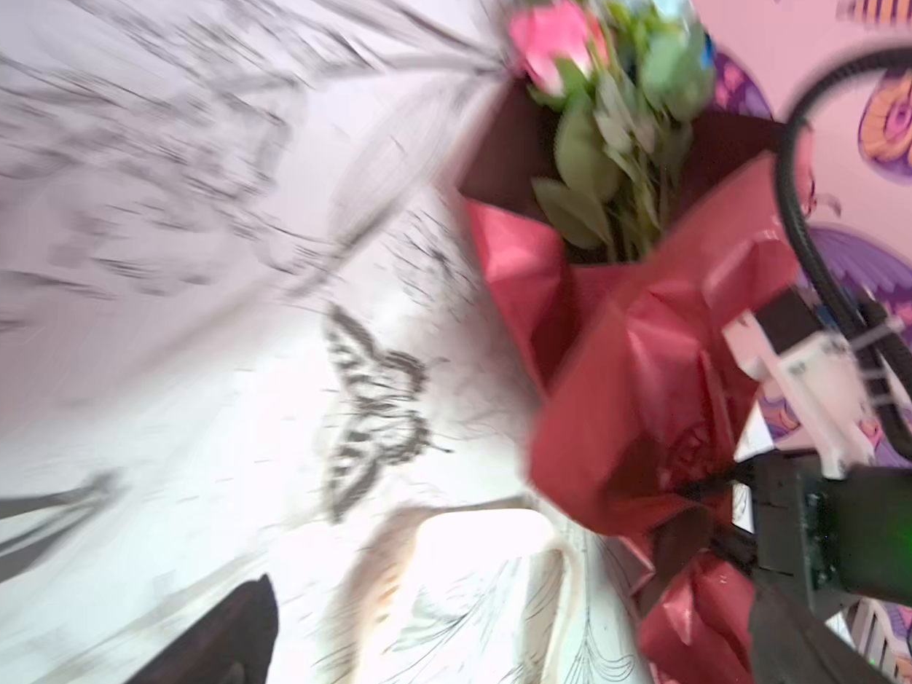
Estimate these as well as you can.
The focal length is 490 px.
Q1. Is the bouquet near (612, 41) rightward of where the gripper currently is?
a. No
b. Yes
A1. b. Yes

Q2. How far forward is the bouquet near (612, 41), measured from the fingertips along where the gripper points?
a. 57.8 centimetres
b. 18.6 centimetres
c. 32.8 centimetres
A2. c. 32.8 centimetres

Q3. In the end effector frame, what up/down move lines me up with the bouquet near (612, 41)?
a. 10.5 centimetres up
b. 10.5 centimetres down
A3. a. 10.5 centimetres up

